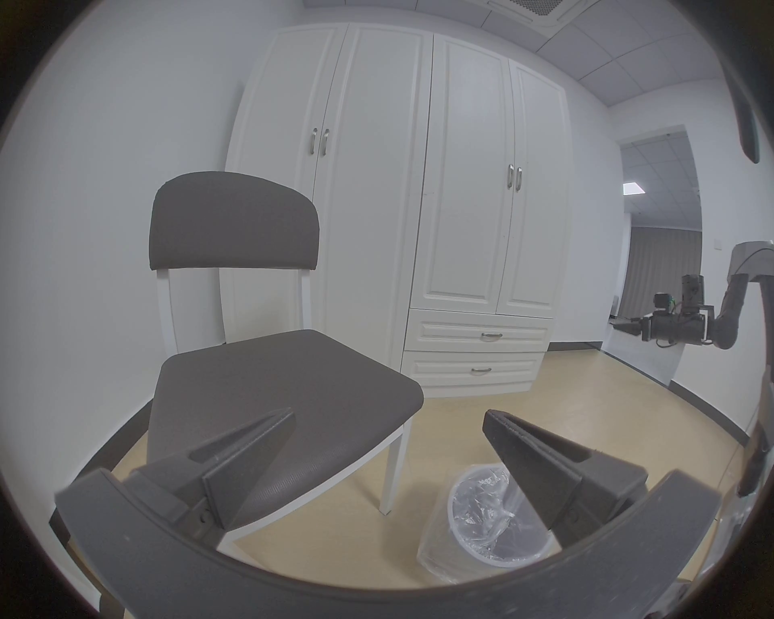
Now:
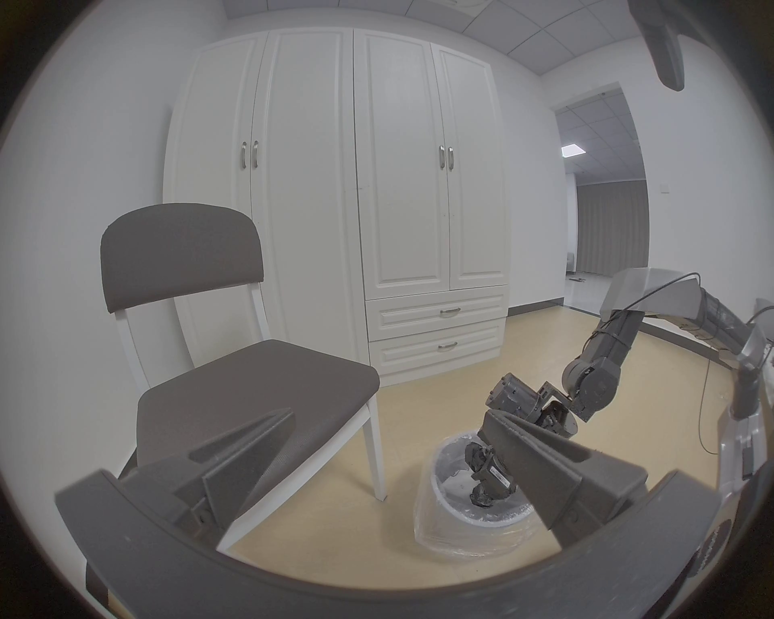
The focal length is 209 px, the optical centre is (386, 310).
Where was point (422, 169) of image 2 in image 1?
[488, 185]
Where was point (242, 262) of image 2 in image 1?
[297, 245]
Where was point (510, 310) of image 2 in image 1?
[551, 345]
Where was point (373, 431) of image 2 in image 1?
[400, 446]
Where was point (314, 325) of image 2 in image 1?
[353, 322]
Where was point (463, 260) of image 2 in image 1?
[515, 285]
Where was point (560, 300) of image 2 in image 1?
[598, 344]
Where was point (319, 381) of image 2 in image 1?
[361, 386]
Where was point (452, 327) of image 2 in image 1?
[489, 352]
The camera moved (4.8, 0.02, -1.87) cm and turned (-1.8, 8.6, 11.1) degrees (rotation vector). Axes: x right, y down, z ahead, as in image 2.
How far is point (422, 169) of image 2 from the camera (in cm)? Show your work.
Match in image 1: (488, 185)
Lens distortion: too large to triangulate
Depth ~ 76.6 cm
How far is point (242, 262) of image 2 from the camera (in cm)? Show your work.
Match in image 1: (297, 245)
Lens distortion: too large to triangulate
Depth ~ 45.2 cm
